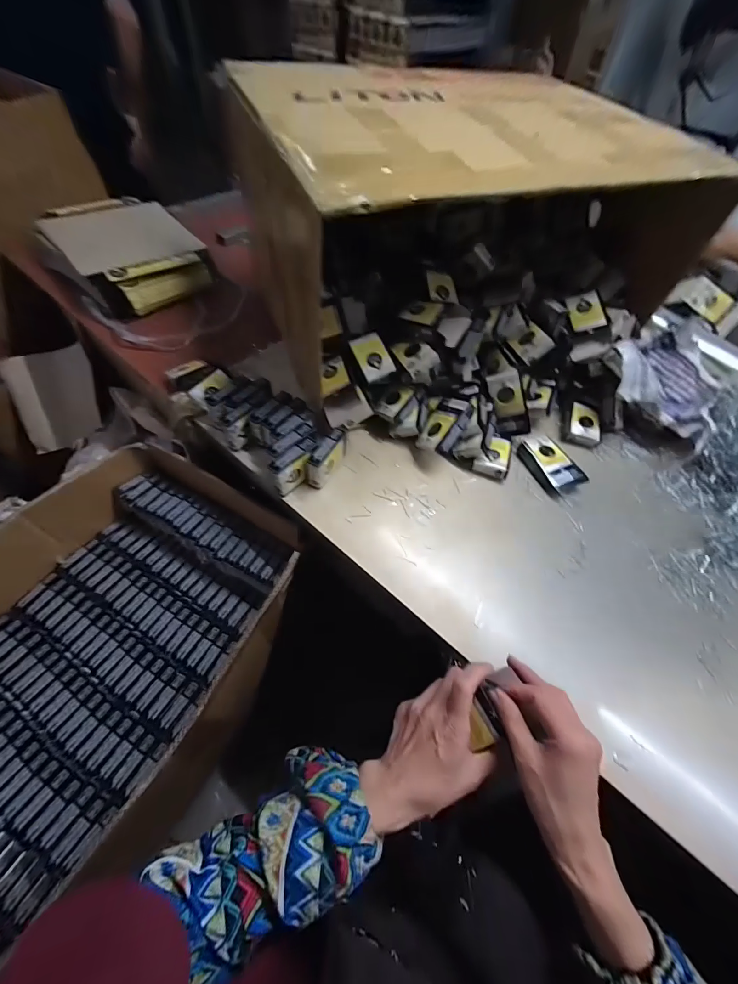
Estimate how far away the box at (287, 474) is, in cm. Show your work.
Edges: (273, 482), (310, 453)
Physical size ~ 6.4 cm
Apparent size = sqrt((310 - 273)**2 + (482 - 453)**2) = 47 px
Focal length ~ 370 px
Depth = focal length * physical size / apparent size = 370 * 6.4 / 47 = 50.4 cm
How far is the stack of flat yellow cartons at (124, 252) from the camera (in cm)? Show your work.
Edges: (42, 260), (208, 260)
Physical size ~ 35.6 cm
Apparent size = 208 - 42 = 166 px
Depth = focal length * physical size / apparent size = 370 * 35.6 / 166 = 79.3 cm
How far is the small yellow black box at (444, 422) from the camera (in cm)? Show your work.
Edges: (457, 398), (430, 451)
Physical size ~ 8.9 cm
Apparent size = sqrt((457 - 430)**2 + (451 - 398)**2) = 59 px
Depth = focal length * physical size / apparent size = 370 * 8.9 / 59 = 55.8 cm
